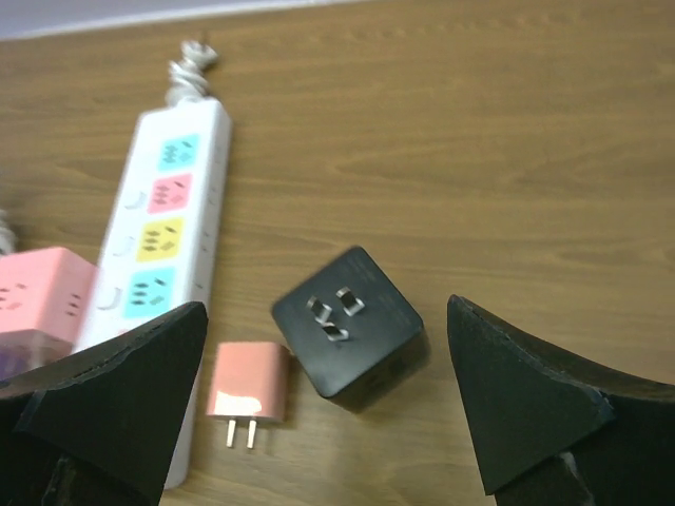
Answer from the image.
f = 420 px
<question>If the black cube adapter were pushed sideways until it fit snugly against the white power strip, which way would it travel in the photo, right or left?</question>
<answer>left</answer>
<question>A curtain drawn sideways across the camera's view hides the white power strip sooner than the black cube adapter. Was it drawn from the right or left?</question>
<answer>left</answer>
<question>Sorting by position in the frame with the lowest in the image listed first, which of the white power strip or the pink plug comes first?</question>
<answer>the pink plug</answer>
